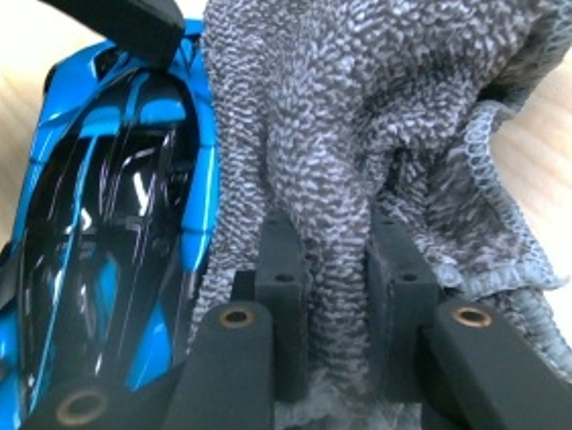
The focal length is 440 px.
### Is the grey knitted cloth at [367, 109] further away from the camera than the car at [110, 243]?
No

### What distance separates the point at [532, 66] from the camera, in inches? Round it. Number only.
3

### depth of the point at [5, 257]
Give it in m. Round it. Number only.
0.12

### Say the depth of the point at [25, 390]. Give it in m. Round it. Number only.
0.10

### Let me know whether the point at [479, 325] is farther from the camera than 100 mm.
No

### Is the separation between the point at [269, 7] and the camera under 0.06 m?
No

